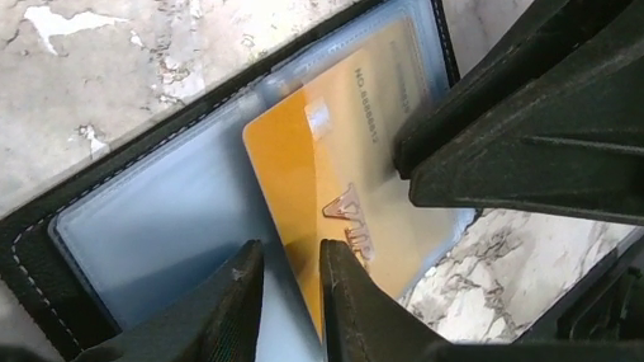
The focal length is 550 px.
Give the coordinates of the gold credit card relative to where the fingertips meet when the gripper is closed, in cm, camera axes x right, y up, z backward.
[0.8, 3.1, -0.9]

